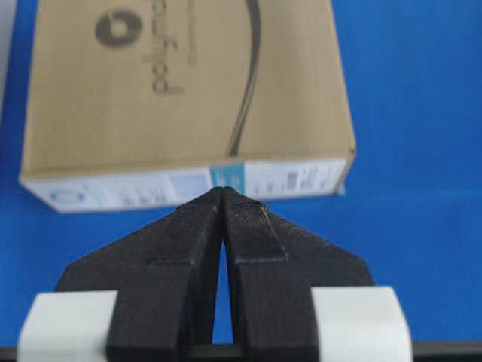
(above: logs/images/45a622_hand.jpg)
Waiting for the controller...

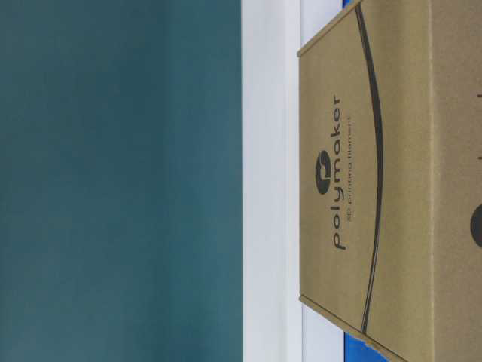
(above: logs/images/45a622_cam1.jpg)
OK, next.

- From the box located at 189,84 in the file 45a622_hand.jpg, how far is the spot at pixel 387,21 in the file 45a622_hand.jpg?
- Looks like 0.183 m.
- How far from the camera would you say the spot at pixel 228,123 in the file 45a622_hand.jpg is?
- Estimated at 0.288 m.
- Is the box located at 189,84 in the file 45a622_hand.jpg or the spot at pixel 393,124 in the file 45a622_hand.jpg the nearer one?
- Closer: the box located at 189,84 in the file 45a622_hand.jpg
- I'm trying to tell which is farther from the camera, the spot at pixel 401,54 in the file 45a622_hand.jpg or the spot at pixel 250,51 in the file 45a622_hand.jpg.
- Farther: the spot at pixel 401,54 in the file 45a622_hand.jpg
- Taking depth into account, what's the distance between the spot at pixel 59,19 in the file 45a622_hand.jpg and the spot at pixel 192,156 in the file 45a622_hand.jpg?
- About 0.130 m, straight-line.
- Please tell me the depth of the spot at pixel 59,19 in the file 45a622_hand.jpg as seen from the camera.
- I'd estimate 0.311 m.
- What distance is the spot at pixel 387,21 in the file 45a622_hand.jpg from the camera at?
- I'd say 0.378 m.
